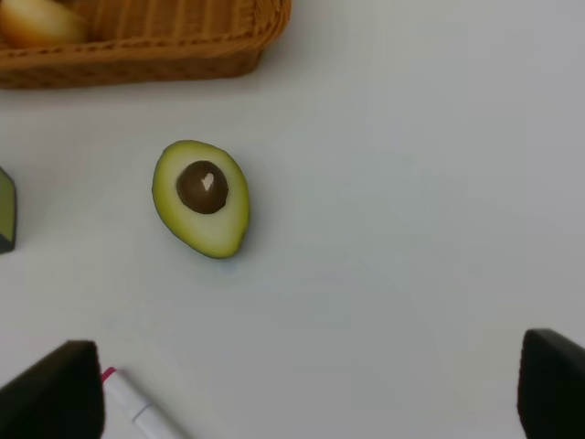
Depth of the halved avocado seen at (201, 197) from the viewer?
Its depth is about 373 millimetres.

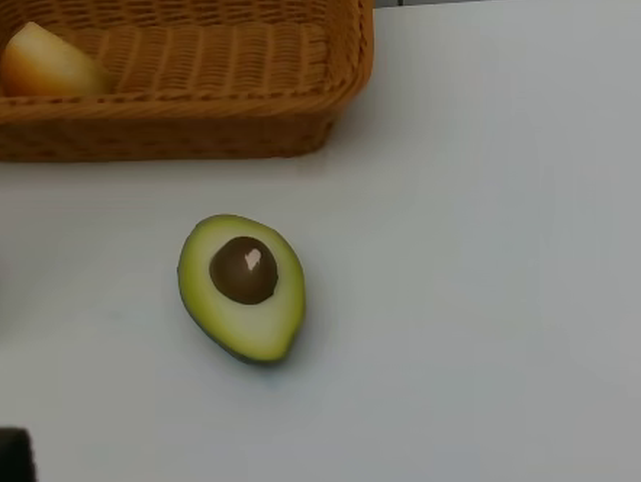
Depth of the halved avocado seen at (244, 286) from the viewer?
Its depth is about 441 millimetres.

